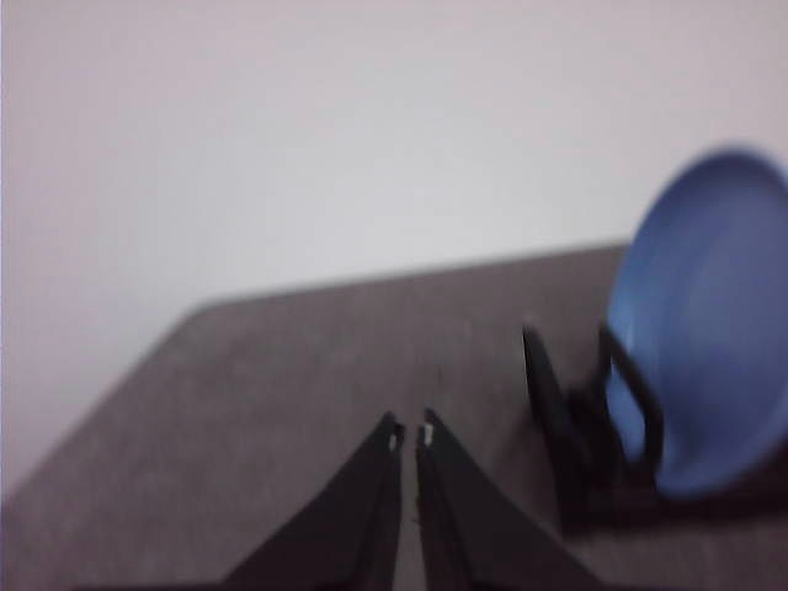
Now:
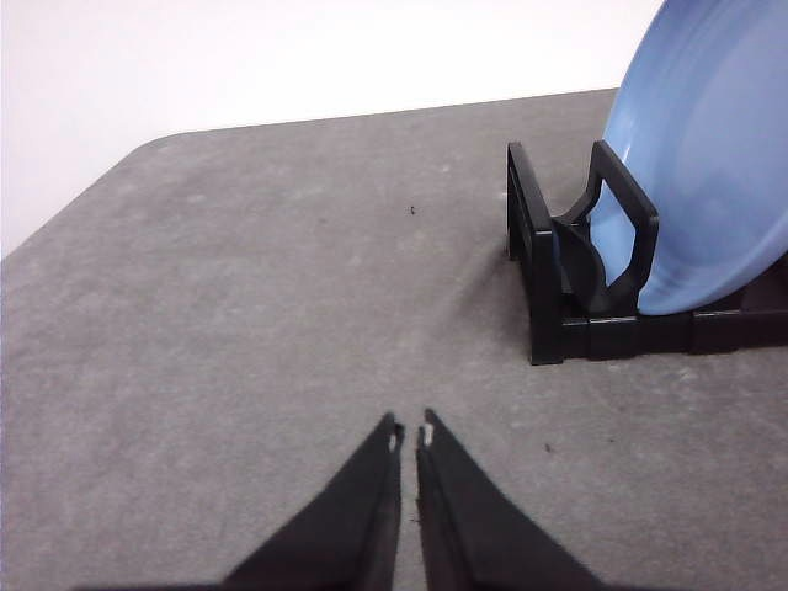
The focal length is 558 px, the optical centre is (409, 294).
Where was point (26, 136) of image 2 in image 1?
[86, 306]
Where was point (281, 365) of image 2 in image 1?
hidden
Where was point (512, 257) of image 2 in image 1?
[536, 429]
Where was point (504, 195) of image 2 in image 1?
[523, 362]
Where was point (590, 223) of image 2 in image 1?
[605, 392]
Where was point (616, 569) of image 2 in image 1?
out of view
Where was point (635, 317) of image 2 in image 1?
[656, 496]
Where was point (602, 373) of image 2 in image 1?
[630, 553]
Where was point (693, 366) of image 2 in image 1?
[716, 544]
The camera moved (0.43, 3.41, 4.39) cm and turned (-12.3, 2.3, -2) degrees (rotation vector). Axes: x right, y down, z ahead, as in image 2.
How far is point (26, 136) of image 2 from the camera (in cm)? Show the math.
In image 1: (86, 306)
Lens distortion: small
Corrected for the turn = (86, 306) rotated by (12.3, -2.3, 2) degrees = (50, 171)
Shift in y = 171 - 136 = 35 px
Pixels from centre = 171 - 294 = -123 px
Depth = (focal length * move down - pixels from centre * move ahead) / shift = (558 * 3.41 - (-123) * 4.39) / 35 = (1902.78 - (-539.97)) / 35 = 2442.75 / 35 = 69.8 cm
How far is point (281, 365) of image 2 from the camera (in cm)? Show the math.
In image 1: hidden, so can't triangulate
Depth: about 32.0 cm
